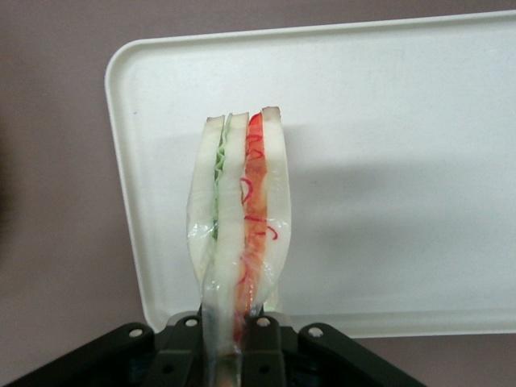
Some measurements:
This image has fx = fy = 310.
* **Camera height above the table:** 27 cm
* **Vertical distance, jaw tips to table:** 12 cm
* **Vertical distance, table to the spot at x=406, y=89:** 0 cm
